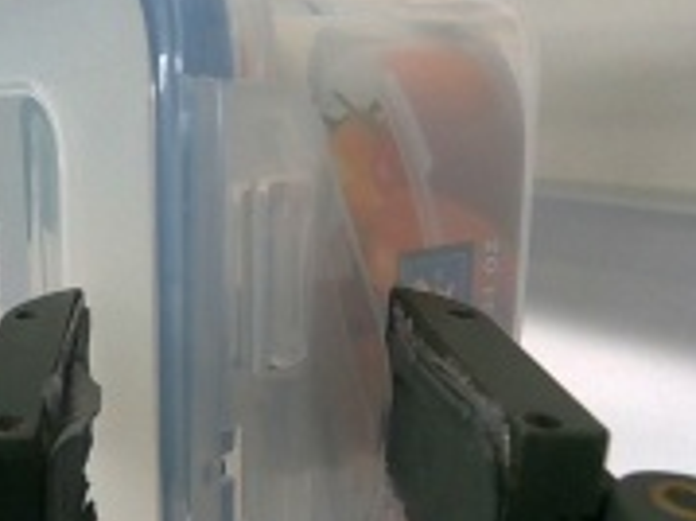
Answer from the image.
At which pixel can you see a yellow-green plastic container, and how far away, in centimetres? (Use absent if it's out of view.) absent
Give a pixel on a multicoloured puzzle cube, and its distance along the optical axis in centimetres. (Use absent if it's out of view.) absent
Find any box wall and give the pixel. (Use absent if it's out of view.) (x=433, y=138)
